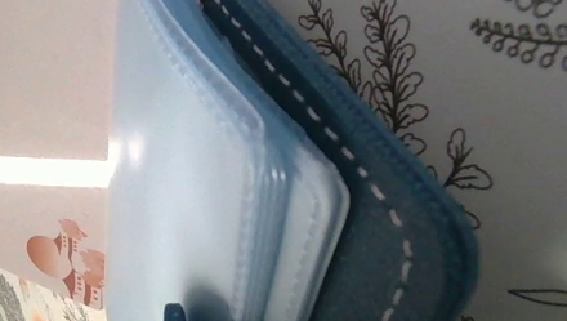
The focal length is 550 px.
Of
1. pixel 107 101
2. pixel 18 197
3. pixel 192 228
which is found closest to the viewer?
pixel 192 228

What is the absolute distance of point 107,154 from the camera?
4.07 inches

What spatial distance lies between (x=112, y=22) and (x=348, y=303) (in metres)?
0.062

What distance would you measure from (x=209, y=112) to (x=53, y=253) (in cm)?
7.8

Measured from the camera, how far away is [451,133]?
65 mm

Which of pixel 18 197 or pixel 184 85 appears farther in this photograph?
pixel 18 197

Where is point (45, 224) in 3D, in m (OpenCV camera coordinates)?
(-0.054, 0.015, 0.122)

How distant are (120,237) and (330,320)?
2.26 inches

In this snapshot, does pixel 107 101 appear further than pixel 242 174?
Yes

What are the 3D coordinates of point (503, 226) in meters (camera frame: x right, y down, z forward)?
(0.024, 0.007, 0.063)

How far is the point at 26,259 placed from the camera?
0.431 ft

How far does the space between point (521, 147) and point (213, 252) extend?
4.0 cm

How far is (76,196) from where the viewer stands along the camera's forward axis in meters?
0.113

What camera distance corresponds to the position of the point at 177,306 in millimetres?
83

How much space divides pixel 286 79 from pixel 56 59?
0.054 metres

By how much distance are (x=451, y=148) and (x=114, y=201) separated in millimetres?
66

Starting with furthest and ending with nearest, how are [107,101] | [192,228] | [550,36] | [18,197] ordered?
[18,197]
[107,101]
[192,228]
[550,36]

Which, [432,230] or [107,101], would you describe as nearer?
[432,230]

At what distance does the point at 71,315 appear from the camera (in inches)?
8.00

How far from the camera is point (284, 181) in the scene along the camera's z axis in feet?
0.202

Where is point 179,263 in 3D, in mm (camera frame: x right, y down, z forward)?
(-16, 16, 85)

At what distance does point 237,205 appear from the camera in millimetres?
68

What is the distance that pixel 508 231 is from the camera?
0.063 meters
